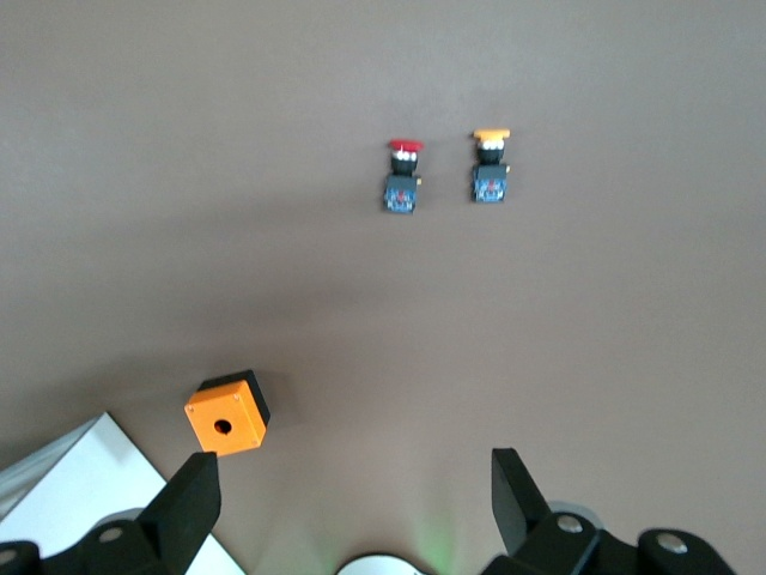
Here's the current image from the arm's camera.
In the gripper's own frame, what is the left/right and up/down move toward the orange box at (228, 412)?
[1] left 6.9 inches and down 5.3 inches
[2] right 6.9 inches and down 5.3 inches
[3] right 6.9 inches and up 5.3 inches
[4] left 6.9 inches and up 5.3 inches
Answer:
1
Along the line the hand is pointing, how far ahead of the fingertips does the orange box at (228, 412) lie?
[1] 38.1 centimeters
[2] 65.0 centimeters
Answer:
1
